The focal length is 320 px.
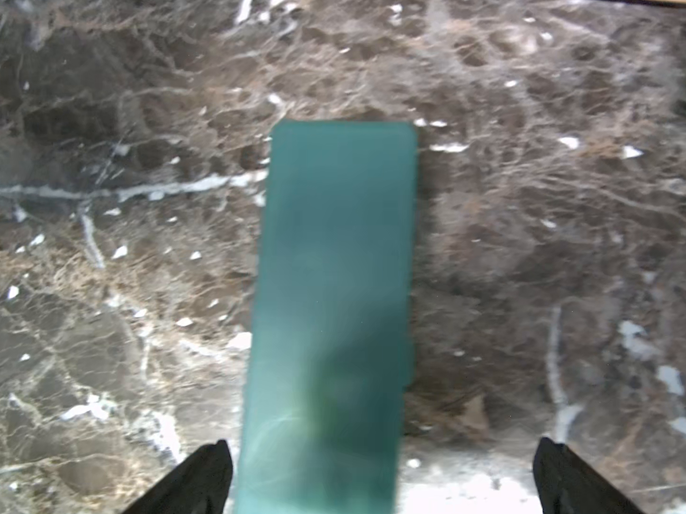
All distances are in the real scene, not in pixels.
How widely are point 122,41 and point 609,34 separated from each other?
0.274 m

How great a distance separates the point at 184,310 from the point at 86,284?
0.064 m

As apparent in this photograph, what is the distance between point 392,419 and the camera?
0.127m

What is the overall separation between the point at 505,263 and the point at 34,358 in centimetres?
26.5

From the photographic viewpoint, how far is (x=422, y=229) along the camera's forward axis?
6.24 inches

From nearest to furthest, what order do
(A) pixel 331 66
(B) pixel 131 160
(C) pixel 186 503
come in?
(C) pixel 186 503 → (A) pixel 331 66 → (B) pixel 131 160

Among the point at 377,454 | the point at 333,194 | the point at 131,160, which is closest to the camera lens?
the point at 377,454

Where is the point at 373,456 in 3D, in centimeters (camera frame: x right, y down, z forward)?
(1.3, 7.6, 12.7)

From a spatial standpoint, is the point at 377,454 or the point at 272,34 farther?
the point at 272,34

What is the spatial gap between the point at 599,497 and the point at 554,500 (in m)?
0.019

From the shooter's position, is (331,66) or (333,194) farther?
(331,66)

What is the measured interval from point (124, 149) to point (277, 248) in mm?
125

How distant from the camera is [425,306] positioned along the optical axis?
153 mm

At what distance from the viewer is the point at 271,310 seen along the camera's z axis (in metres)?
0.146

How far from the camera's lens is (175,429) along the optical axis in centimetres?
17.5

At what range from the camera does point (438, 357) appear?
0.487ft

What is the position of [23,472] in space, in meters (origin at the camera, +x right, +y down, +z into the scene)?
(-0.176, 0.112, 0.193)

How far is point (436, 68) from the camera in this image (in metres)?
0.167

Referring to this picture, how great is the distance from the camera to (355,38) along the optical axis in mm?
180

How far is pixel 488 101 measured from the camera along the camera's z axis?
0.159 metres

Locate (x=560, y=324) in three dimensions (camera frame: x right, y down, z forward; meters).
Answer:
(0.102, 0.029, 0.137)

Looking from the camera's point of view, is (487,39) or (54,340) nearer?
(487,39)

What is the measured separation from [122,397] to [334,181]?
159 millimetres
